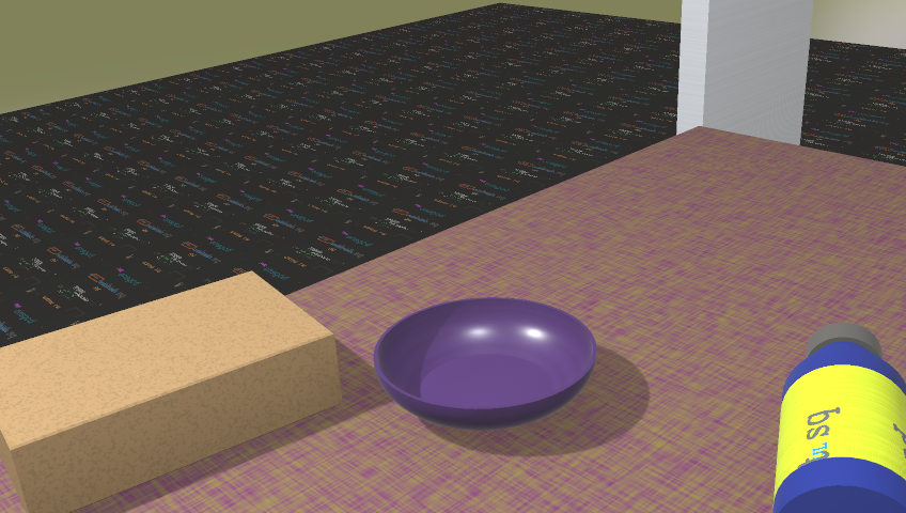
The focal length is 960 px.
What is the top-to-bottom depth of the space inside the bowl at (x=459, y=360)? 2.1 cm.
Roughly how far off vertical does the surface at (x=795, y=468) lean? 40°.
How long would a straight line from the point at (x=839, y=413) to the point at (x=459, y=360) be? 18.2 cm.
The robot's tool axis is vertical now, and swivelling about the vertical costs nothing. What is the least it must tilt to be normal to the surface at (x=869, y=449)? 11°.
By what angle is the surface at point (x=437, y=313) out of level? 80°.
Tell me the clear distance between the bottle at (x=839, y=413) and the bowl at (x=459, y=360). 7.7 cm.
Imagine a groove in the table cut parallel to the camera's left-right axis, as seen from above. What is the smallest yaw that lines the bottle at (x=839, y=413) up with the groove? 70°.
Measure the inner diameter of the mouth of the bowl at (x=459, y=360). 9.5 cm.
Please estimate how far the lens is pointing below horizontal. 24°.
